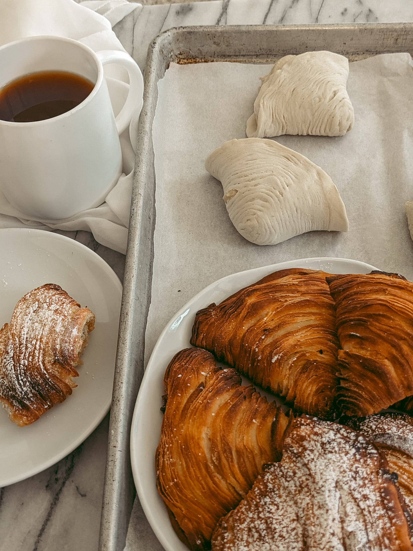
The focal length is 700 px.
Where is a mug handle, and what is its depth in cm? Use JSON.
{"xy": [133, 85], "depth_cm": 50.0}
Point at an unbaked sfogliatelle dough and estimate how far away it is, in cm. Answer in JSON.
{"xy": [274, 190], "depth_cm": 47.5}
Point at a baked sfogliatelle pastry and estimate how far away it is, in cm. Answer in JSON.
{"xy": [278, 336], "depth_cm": 40.1}
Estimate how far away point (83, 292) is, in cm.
45.9
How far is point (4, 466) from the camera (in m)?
0.400
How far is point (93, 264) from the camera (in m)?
0.465
